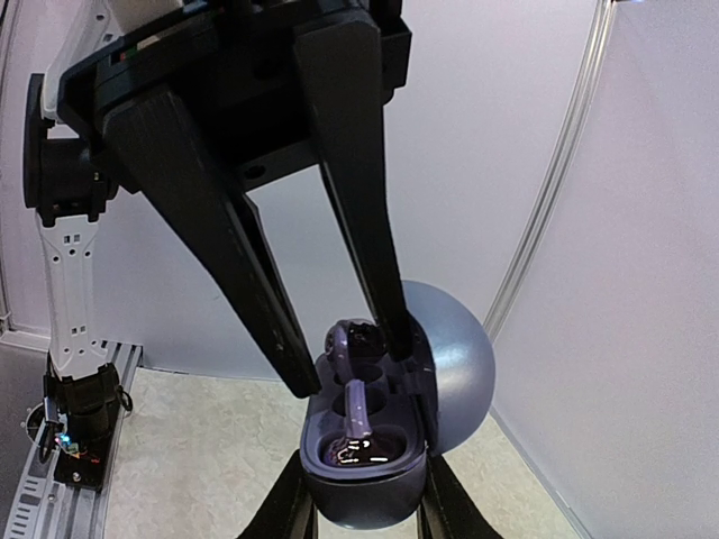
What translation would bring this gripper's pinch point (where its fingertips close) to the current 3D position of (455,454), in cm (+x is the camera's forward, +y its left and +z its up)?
(52.8, -16.8, -28.1)

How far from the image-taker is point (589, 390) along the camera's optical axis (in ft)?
1.899

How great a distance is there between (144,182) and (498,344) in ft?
2.816

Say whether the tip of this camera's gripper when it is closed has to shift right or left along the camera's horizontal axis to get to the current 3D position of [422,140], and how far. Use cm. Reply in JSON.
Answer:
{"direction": "right", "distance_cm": 10.2}

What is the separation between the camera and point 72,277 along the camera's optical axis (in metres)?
0.303

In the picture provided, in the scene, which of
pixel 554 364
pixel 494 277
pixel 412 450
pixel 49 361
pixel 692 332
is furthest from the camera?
pixel 494 277

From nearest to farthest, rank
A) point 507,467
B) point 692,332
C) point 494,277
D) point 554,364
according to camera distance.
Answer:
point 692,332 < point 507,467 < point 554,364 < point 494,277

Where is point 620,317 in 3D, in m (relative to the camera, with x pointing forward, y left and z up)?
(0.548, -0.443, -0.083)

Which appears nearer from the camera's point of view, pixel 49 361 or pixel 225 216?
pixel 225 216

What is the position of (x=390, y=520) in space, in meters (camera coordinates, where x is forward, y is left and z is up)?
(0.068, -0.006, -0.053)

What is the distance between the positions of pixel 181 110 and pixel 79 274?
1.122ft

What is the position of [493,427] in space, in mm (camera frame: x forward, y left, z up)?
(716, -274, -329)

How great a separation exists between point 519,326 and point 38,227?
0.833m

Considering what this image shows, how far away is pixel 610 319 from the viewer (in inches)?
22.34

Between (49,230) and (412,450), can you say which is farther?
(49,230)

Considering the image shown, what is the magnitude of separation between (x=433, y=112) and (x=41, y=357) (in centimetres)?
80.0

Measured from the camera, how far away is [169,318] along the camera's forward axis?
24.51 inches

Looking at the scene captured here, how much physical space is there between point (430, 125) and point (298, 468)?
61.5cm

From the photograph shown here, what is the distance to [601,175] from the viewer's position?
61.4 cm

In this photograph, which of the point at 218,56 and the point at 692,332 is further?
the point at 692,332

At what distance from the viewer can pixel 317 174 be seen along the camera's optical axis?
588mm

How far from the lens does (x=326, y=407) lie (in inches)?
3.44

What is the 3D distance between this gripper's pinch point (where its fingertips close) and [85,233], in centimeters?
34.6

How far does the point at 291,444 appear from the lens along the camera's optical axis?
1.801 feet

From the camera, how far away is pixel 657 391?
1.487ft

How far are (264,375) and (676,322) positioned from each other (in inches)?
29.24

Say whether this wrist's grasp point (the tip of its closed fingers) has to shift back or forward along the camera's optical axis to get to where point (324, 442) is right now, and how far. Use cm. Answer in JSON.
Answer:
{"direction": "back", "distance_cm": 1.9}
